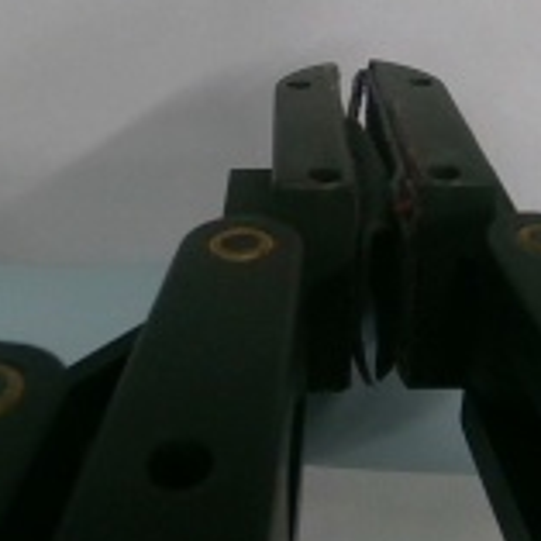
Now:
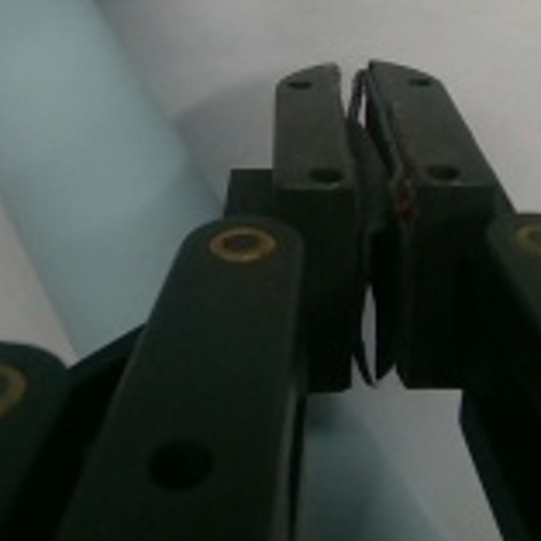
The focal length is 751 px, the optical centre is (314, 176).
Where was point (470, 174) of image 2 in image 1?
on the gripper
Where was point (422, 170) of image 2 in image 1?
on the gripper
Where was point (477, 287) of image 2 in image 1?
on the gripper
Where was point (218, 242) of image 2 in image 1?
on the gripper
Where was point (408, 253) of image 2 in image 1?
on the gripper
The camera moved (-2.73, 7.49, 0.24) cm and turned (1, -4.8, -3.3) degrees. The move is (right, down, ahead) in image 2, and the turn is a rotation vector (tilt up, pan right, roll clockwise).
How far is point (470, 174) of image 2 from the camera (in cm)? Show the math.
Same point in image 1: it moves with the camera, so can't triangulate
Depth: about 8.2 cm
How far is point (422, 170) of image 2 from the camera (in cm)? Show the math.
Same point in image 1: it moves with the camera, so can't triangulate
Depth: about 8.1 cm
